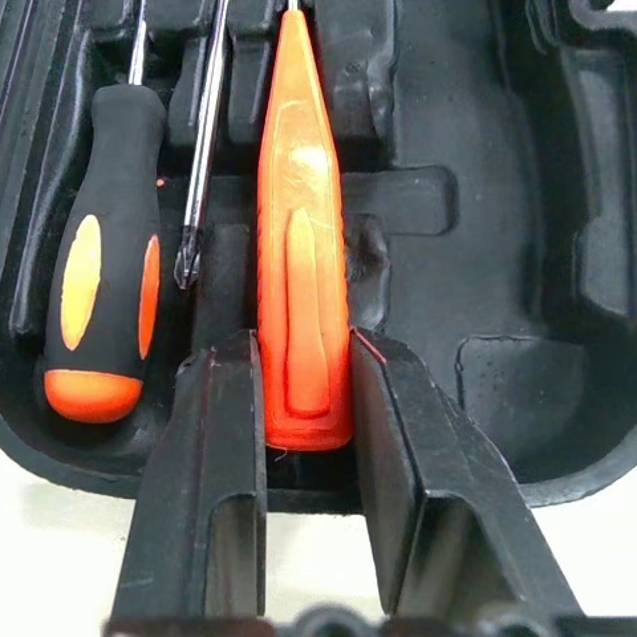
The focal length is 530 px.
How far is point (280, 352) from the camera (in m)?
0.091
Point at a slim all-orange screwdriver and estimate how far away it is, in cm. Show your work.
Position in the image: (300, 254)
Endpoints: (256, 231), (343, 228)
Apparent size = sqrt((343 - 256)^2 + (231 - 228)^2) = 87 px
Actual size ≈ 1.7 cm
Depth = focal length * actual size / apparent size = 530 * 1.7 / 87 = 10.4 cm
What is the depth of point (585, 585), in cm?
10.2
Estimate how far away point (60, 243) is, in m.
0.125
